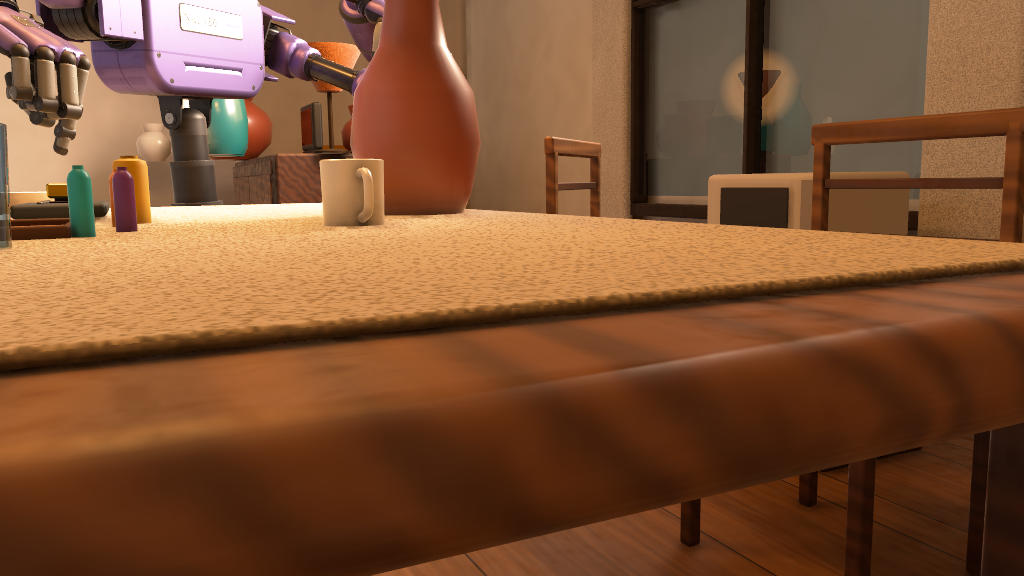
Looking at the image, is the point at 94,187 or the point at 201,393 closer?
the point at 201,393

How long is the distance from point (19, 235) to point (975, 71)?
8.081 ft

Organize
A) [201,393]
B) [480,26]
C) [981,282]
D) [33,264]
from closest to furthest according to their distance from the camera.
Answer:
[201,393]
[981,282]
[33,264]
[480,26]

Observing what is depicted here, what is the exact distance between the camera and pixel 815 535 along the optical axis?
177.9 cm

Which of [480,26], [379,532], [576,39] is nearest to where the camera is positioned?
[379,532]

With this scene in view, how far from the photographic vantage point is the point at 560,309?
0.330 metres

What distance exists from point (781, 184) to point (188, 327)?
217.1cm

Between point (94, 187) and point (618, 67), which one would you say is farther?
point (94, 187)

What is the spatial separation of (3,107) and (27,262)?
5170 millimetres

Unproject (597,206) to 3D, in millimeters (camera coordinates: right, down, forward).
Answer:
(283, -270, 2627)

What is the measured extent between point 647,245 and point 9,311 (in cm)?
41.4

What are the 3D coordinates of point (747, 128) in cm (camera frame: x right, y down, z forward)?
(95.7, -64.8, 321.9)

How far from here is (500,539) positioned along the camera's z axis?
0.224 m

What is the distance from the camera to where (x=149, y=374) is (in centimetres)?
24.4

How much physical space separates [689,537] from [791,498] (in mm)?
410

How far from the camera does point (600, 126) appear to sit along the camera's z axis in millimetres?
4126

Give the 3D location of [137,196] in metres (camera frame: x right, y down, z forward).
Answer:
(-0.507, -0.124, 1.073)

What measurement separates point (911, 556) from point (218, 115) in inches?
132.08

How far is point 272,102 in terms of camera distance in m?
5.459

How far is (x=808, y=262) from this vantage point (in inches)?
18.15

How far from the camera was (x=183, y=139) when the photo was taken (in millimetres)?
2346

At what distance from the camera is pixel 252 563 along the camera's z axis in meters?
0.187
